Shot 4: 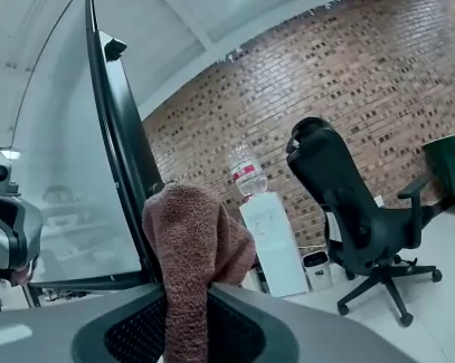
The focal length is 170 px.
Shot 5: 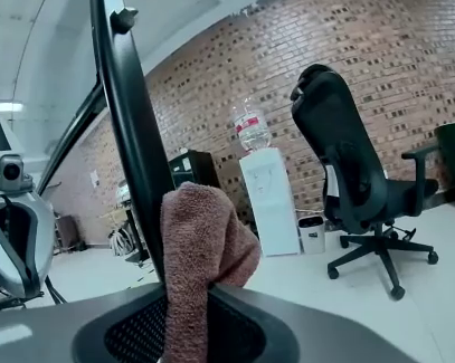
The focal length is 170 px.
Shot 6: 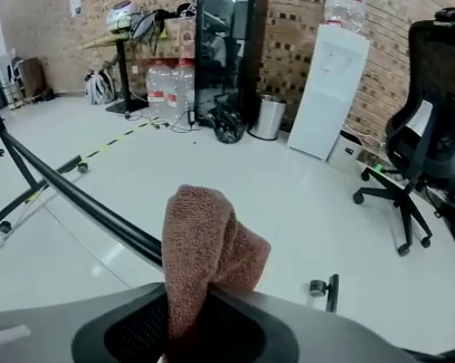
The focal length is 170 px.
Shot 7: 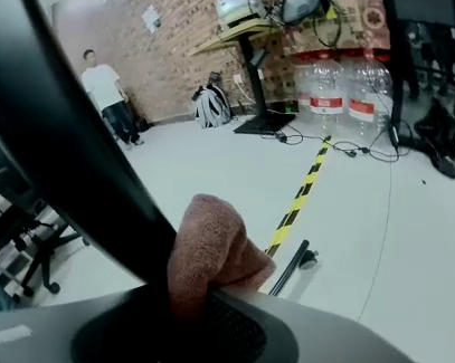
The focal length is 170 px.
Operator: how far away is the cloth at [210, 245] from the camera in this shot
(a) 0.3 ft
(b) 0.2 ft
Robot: a
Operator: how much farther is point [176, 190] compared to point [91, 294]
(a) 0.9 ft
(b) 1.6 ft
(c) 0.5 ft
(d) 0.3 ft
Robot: b
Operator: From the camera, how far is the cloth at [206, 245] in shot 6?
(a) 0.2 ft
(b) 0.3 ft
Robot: b
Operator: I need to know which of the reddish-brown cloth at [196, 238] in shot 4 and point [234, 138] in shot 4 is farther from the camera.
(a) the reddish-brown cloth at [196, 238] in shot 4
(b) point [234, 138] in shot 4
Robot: b
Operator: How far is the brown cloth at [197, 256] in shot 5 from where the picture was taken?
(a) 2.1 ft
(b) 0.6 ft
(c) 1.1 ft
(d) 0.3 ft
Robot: d
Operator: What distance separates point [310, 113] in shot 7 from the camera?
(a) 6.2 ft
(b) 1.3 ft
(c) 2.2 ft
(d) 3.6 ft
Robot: d
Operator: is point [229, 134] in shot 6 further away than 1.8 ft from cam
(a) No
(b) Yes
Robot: b
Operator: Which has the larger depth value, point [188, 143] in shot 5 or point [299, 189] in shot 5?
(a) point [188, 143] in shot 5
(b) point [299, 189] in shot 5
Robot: a
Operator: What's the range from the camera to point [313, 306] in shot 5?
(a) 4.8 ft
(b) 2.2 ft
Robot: b
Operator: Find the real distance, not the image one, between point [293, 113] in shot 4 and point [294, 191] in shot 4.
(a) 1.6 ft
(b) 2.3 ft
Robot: b
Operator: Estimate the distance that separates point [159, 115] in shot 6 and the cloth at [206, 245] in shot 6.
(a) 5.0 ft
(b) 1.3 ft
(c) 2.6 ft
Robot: a
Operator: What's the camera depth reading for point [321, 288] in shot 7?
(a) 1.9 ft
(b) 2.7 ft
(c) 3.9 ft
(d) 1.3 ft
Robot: d
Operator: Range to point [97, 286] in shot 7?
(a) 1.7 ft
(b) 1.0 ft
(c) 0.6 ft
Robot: a
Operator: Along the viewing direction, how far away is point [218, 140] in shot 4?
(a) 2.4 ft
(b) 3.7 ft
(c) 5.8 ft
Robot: c
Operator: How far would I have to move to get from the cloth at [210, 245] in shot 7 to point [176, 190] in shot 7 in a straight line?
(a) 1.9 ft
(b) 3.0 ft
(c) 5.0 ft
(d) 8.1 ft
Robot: b
